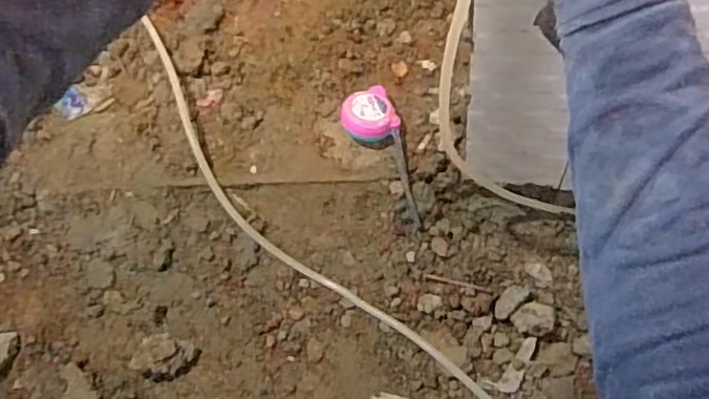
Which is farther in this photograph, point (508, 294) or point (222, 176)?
point (222, 176)

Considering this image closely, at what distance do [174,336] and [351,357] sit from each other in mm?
212

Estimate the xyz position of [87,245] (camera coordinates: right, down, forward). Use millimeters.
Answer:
(-331, 59, 843)

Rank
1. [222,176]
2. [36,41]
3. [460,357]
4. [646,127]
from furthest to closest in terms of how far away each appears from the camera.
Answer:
[222,176]
[460,357]
[646,127]
[36,41]

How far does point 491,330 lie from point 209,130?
1.435ft

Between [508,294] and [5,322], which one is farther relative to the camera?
[5,322]

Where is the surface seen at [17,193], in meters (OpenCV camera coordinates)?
(-0.425, -0.005, 0.867)

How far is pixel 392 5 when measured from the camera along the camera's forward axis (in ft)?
2.914

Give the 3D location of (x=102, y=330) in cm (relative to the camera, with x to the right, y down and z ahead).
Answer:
(-30.4, 16.1, 81.3)

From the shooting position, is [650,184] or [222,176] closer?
[650,184]

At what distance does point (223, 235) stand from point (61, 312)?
0.715 ft

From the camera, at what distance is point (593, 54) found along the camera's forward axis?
0.268 meters

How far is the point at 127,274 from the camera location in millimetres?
827

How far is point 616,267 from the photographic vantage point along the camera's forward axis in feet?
0.937

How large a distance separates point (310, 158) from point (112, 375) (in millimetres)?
354

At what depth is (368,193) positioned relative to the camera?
804 millimetres

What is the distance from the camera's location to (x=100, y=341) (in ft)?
2.653

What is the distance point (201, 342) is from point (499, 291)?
14.30 inches

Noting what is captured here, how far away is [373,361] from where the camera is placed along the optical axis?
75.0 centimetres

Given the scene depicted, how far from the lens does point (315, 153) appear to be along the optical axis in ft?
2.689

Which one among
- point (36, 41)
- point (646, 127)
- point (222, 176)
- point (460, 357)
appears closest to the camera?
point (36, 41)

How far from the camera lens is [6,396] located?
794 mm

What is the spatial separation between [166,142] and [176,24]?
188mm
